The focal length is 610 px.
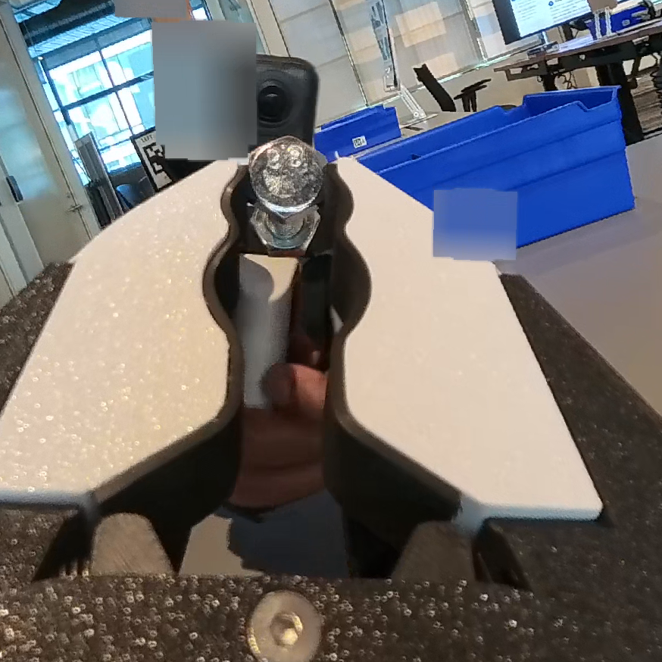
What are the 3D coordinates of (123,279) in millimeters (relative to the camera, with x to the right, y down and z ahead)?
(-31, -9, 90)

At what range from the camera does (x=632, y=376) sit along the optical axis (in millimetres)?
311

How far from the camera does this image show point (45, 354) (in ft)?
0.258

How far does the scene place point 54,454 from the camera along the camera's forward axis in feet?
0.227

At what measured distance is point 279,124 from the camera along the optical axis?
0.280m

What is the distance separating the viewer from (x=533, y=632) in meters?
0.058

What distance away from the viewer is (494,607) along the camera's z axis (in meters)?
0.059

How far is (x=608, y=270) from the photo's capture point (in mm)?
427

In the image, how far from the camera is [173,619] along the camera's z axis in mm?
56

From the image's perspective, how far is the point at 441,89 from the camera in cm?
442.2
